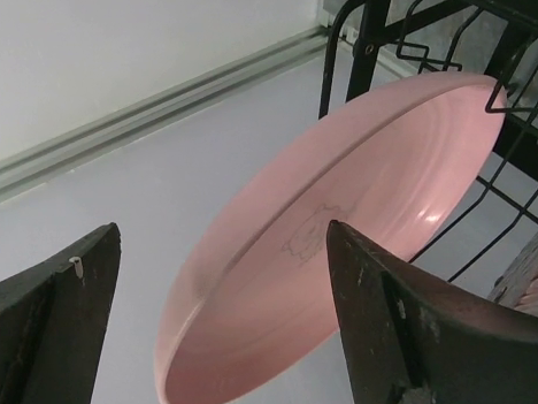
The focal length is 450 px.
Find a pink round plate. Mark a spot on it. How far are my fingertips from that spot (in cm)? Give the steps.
Where the fingertips would meet: at (223, 228), depth ≈ 14.9 cm
Pink round plate: at (389, 164), depth ≈ 21.1 cm
Forward = object depth − fingertip depth = 21.1 − 14.9 = 6.2 cm
Right of the fingertips ≈ 7.7 cm
Down from the fingertips ≈ -2.2 cm
Total distance = √(forward² + right² + down²) = √(6.2² + 7.7² + (-2.2)²) = 10.1 cm
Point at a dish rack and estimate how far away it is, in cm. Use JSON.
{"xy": [529, 8], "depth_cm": 15.8}
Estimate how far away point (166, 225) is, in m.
0.477
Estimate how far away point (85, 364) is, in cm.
11.0
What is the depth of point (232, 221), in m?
0.140
